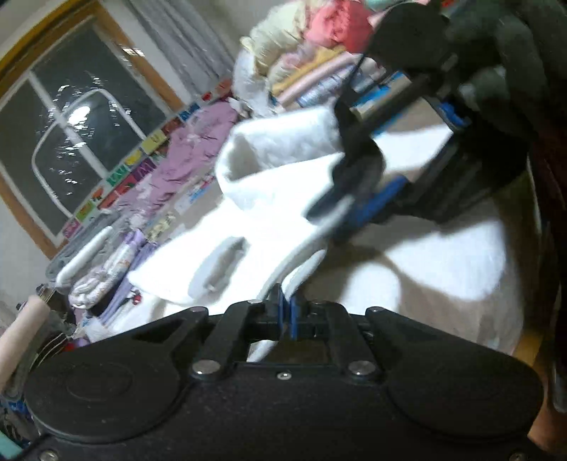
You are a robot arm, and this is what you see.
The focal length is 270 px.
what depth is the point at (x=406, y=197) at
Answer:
5.3 in
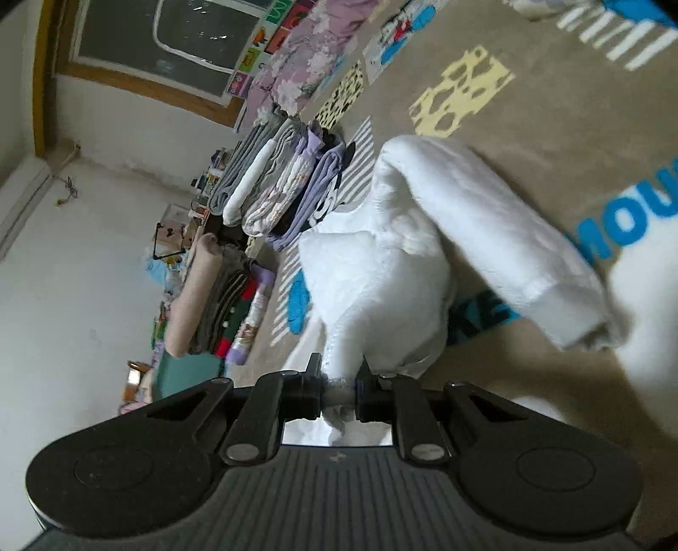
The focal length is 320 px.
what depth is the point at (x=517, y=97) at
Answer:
8.5 in
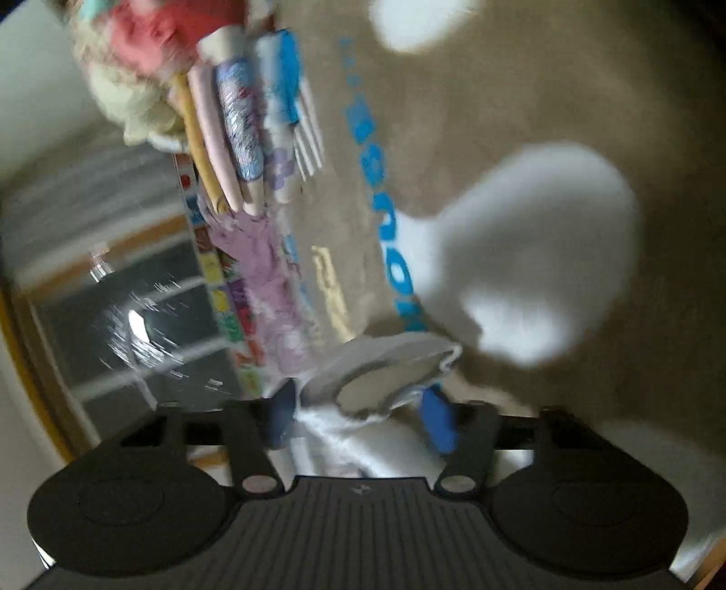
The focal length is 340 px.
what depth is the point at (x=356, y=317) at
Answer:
10.9 in
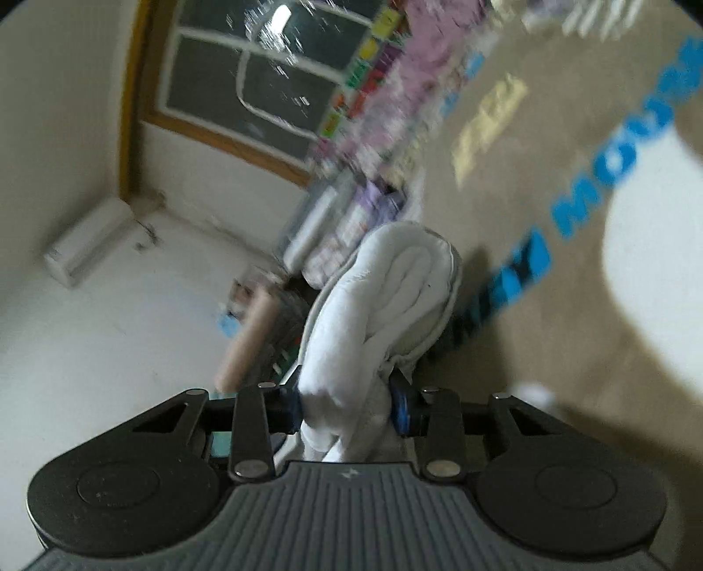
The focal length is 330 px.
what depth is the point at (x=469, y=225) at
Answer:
10.5 in
